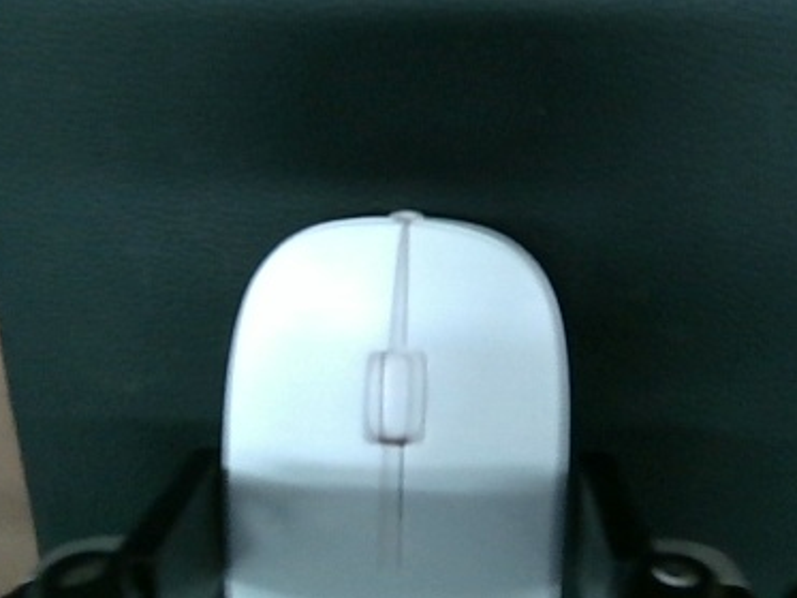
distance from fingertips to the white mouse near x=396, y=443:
1.2 inches
